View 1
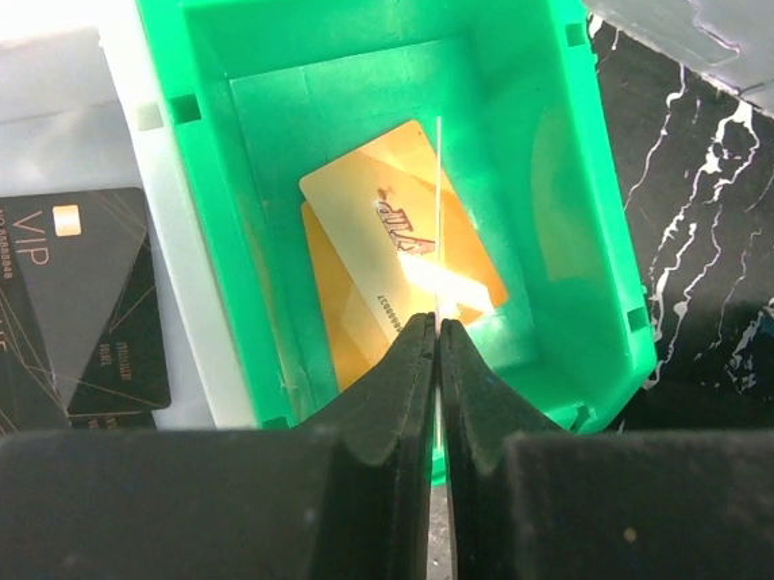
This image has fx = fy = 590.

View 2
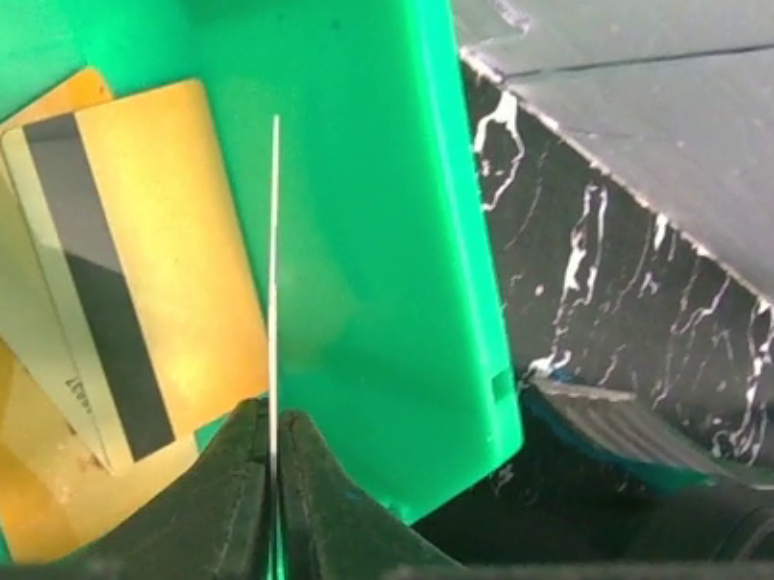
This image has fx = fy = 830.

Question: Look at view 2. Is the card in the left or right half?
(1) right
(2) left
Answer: 2

